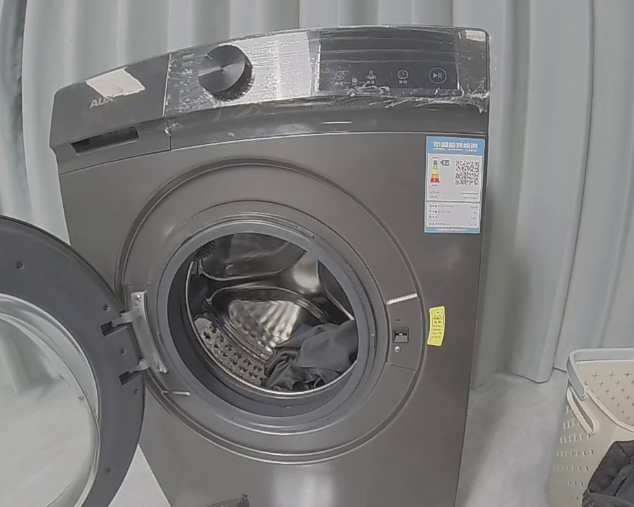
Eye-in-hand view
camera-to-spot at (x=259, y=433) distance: 21.2 inches
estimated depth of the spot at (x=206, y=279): 32.9 inches
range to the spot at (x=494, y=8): 30.6 inches
